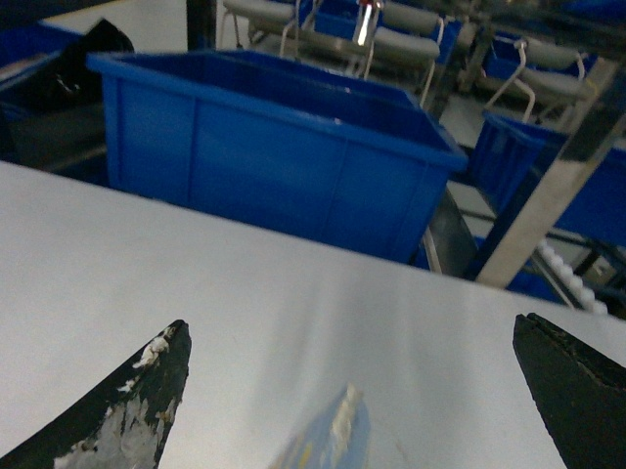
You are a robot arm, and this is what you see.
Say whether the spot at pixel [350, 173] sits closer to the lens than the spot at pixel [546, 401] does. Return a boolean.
False
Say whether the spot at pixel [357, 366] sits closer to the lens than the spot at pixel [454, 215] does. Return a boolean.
True
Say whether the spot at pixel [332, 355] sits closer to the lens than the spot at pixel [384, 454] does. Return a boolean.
False
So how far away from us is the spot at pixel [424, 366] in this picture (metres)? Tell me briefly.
Roughly 0.365 m.
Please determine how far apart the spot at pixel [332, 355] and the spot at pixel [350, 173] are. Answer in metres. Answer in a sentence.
It comes to 0.230 m.
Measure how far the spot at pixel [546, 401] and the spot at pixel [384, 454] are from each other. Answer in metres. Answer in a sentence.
The distance is about 0.242 m.
